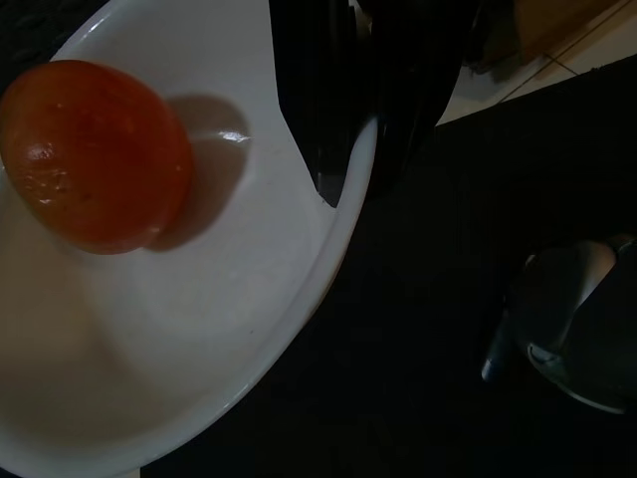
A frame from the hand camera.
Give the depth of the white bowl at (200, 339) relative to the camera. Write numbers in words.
thirteen centimetres
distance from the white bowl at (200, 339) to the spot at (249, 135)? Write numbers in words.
seven centimetres
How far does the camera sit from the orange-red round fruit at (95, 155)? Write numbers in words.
eleven centimetres
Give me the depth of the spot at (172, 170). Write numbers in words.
thirteen centimetres
